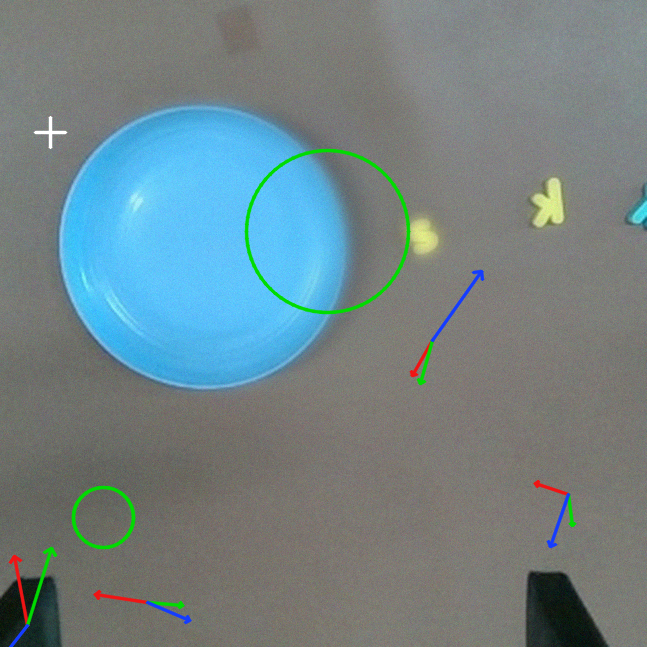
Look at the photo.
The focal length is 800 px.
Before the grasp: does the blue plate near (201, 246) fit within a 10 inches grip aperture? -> yes
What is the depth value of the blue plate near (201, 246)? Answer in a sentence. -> In camera coordinates, the blue plate near (201, 246) has a depth of 22 inches.
